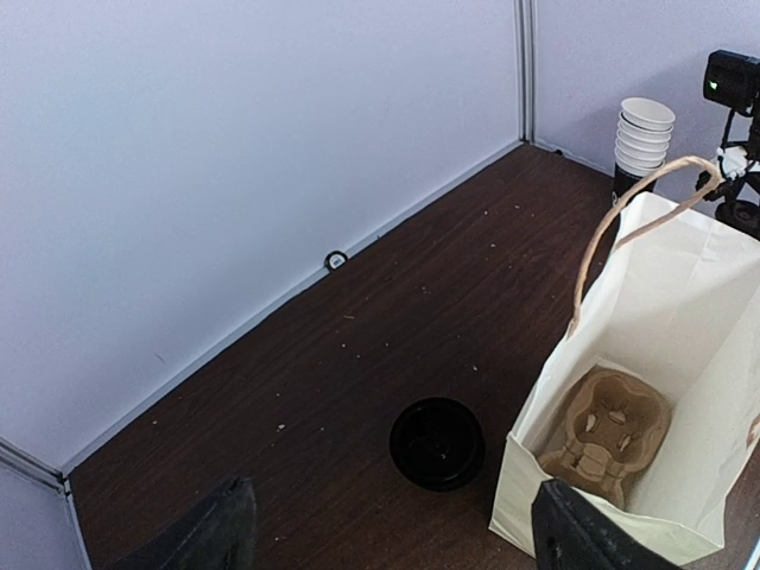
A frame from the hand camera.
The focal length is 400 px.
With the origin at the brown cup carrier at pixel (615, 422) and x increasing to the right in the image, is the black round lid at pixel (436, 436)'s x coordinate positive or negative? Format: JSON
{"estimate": "negative"}
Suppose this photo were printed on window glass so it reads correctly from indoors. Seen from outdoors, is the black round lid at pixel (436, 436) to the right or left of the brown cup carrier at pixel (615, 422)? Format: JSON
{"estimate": "right"}
